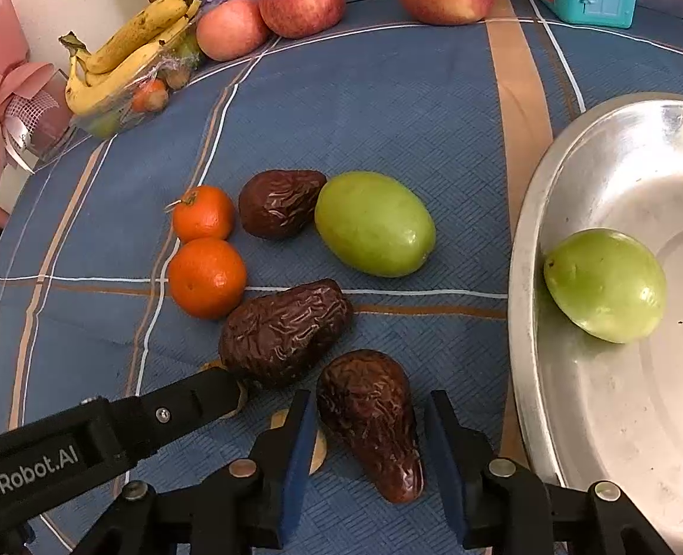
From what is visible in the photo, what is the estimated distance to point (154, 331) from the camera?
0.623 ft

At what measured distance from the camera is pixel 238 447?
0.474 feet

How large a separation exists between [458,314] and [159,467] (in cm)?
16.8

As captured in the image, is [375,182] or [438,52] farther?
[438,52]

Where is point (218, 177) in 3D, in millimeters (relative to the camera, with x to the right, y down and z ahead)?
(-81, -66, 221)

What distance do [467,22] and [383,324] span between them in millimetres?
227

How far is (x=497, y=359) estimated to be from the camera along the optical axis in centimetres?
12.3

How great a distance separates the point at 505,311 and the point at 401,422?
6.0 centimetres

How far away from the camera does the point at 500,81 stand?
169 millimetres

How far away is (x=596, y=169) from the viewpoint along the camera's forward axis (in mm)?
119

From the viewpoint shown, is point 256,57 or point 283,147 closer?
point 283,147

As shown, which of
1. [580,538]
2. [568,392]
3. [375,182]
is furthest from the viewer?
[375,182]

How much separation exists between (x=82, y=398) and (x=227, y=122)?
0.22 metres

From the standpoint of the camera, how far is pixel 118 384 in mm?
187

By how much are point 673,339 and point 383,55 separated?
9.31 inches

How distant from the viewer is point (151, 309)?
0.647 feet

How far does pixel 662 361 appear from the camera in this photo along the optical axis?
9.6 centimetres

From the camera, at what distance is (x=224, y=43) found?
0.913 feet

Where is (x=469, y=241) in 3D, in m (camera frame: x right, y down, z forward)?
(0.053, -0.016, 0.145)

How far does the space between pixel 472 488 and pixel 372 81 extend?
22.1 cm

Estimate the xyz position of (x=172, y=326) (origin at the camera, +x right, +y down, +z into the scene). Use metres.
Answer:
(-0.095, 0.025, 0.185)

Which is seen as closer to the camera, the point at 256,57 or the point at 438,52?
the point at 438,52

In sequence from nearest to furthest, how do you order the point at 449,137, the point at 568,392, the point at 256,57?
the point at 568,392 → the point at 449,137 → the point at 256,57
